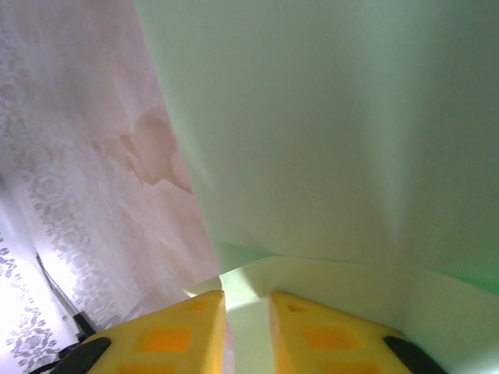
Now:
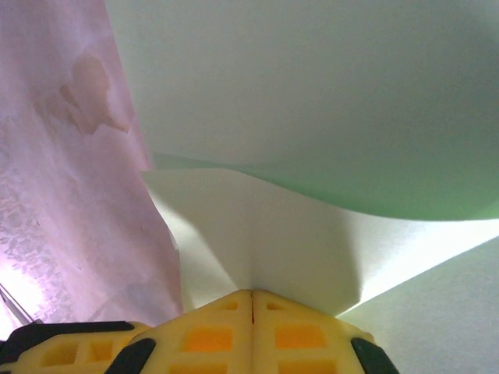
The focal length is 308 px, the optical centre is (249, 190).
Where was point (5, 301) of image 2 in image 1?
[52, 288]
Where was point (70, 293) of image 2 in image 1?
[117, 303]
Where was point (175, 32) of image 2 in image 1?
[257, 121]
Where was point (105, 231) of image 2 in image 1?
[159, 268]
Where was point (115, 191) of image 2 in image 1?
[173, 238]
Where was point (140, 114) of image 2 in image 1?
[208, 183]
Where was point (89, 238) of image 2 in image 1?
[141, 268]
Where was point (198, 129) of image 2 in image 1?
[274, 215]
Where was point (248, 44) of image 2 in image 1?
[345, 156]
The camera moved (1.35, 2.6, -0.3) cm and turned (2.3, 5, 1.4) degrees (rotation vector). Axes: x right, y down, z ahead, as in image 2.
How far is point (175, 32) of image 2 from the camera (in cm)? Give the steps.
In image 1: (257, 121)
Lens distortion: small
Without the rotation = (257, 121) rotated by (-2.3, -5, -1.4) degrees = (229, 134)
Disparity in y = 134 - 32 = 102 px
Pixels from centre = 134 - 190 = -56 px
Depth = (focal length × move down - pixels from centre × move ahead) / disparity = (308 × 2.6 - (-56) × (-0.3)) / 102 = (800.8 - 16.8) / 102 = 784 / 102 = 7.7 cm
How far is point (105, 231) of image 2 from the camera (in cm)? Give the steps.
In image 1: (159, 268)
Lens distortion: small
Without the rotation = (159, 268) rotated by (-2.3, -5, -1.4) degrees = (130, 286)
Disparity in y = 286 - 231 = 55 px
Pixels from centre = 286 - 190 = 96 px
Depth = (focal length × move down - pixels from centre × move ahead) / disparity = (308 × 2.6 - 96 × (-0.3)) / 55 = (800.8 - (-28.8)) / 55 = 829.6 / 55 = 15.1 cm
